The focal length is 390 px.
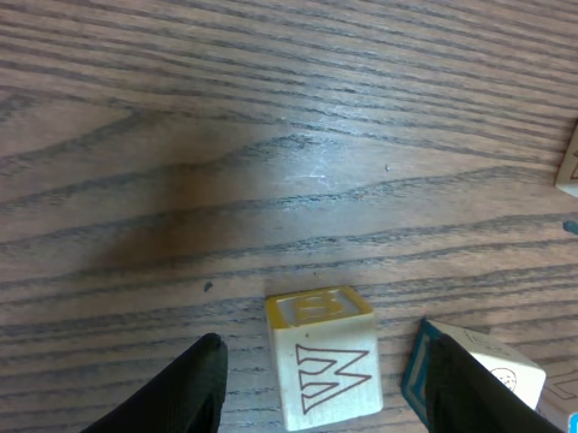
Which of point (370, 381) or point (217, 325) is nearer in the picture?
point (370, 381)

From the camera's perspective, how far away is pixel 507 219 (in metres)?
0.142

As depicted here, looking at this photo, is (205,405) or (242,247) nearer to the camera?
(205,405)

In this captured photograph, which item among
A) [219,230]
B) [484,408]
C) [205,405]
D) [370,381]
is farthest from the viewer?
[219,230]

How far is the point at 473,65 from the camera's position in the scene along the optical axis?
136 mm

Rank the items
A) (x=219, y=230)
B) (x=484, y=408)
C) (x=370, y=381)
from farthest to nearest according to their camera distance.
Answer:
(x=219, y=230), (x=370, y=381), (x=484, y=408)

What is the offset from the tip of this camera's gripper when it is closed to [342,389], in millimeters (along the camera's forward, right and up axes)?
(14, 8, -15)

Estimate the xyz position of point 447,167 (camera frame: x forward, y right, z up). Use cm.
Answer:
(13.8, 5.8, 1.8)

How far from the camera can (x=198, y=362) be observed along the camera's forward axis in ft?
0.258

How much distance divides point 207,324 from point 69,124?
7.6 centimetres

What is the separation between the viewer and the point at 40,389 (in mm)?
129

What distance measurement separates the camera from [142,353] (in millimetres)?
132

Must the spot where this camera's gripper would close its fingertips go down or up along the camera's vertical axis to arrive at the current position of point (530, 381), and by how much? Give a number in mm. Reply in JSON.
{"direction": "down", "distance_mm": 18}

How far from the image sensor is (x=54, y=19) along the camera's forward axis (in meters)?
0.121

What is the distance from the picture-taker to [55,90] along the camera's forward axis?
0.123 metres

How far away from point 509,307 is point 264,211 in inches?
4.02

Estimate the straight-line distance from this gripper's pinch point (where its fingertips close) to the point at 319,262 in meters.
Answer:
0.045

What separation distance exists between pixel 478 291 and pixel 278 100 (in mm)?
102

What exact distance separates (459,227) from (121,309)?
0.120 meters

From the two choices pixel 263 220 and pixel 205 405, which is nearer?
pixel 205 405

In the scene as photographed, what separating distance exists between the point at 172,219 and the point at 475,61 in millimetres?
119

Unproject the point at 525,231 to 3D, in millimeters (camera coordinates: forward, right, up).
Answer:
(143, 91, -6)

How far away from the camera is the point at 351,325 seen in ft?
0.355

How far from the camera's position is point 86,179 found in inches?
4.95

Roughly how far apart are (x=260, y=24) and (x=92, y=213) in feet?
0.264

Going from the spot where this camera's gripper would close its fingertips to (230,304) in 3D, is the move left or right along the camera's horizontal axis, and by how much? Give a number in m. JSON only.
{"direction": "left", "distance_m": 0.026}

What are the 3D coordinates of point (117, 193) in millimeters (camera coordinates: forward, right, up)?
(127, -53, 7)
